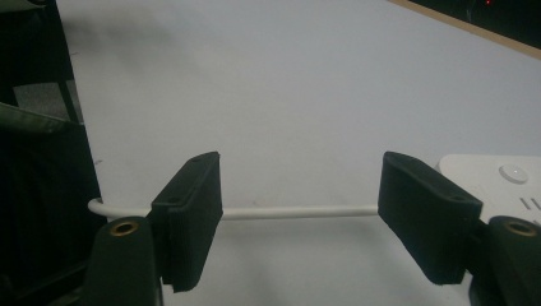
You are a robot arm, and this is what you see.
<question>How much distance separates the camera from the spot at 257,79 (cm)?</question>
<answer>about 29.1 centimetres</answer>
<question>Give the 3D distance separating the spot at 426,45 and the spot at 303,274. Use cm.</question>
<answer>about 34.6 centimetres</answer>
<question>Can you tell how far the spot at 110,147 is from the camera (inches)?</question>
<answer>about 8.5 inches</answer>
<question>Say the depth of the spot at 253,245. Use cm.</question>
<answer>about 16.3 centimetres</answer>
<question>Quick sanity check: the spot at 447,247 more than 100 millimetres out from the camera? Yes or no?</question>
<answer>no</answer>
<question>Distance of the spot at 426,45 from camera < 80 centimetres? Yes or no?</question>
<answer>yes</answer>
